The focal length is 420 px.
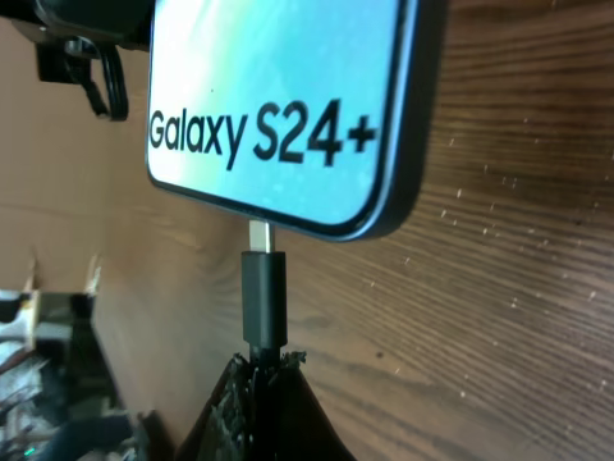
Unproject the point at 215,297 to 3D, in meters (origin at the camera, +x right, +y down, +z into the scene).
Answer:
(-0.081, 0.059, 0.359)

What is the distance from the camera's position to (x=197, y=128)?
8.3 cm

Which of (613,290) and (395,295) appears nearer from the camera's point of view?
(613,290)

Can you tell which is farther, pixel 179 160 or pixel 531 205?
pixel 531 205

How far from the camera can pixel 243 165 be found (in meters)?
0.072

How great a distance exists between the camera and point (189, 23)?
8.4cm

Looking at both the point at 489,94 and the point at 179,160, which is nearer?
the point at 179,160

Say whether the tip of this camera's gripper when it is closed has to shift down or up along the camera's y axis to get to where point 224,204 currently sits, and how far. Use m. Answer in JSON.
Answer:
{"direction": "up", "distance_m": 0.039}

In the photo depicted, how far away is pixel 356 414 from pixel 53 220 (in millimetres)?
717

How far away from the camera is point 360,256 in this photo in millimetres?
225

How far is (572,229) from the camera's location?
148mm

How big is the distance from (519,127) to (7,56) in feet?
2.532

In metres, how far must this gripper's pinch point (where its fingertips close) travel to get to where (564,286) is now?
0.110

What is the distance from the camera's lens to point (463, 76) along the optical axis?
18.6cm

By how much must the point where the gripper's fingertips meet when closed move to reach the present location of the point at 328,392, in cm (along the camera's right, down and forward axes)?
(1.9, 5.6, 14.0)

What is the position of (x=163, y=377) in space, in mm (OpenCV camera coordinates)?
(-158, 160, 442)

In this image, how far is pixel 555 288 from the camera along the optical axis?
5.89 inches

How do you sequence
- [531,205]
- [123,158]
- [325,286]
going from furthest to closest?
1. [123,158]
2. [325,286]
3. [531,205]

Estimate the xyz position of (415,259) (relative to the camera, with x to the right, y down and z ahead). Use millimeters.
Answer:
(50, 13, 198)

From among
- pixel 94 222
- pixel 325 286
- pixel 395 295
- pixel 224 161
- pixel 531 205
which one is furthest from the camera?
pixel 94 222

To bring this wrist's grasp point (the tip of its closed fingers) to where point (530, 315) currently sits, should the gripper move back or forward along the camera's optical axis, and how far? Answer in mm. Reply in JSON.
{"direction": "forward", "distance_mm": 61}

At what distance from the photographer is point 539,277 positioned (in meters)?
0.154

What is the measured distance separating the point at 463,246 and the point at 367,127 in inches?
5.48

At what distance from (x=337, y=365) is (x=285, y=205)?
0.185 m

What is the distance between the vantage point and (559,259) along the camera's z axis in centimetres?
15.0

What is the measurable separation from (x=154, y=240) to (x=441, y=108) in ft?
1.374
